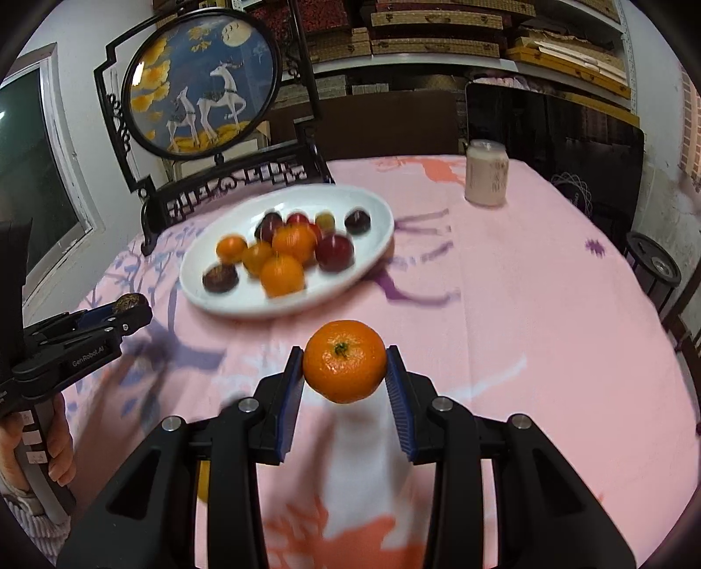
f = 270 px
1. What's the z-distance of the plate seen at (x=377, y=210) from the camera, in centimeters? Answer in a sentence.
The plate seen at (x=377, y=210) is at a depth of 31.4cm.
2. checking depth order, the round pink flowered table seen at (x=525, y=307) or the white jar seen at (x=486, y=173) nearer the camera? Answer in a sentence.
For the round pink flowered table seen at (x=525, y=307) versus the white jar seen at (x=486, y=173), closer to the camera is the round pink flowered table.
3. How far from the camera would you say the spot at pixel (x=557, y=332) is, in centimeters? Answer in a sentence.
The camera is separated from the spot at pixel (x=557, y=332) by 17.3cm.
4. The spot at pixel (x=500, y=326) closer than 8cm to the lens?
Nope.
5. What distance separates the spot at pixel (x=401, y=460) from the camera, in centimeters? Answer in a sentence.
The estimated depth of the spot at pixel (x=401, y=460) from the camera is 13.6cm.
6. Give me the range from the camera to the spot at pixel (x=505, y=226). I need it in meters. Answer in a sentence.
Looking through the camera, the spot at pixel (x=505, y=226) is about 0.299m away.
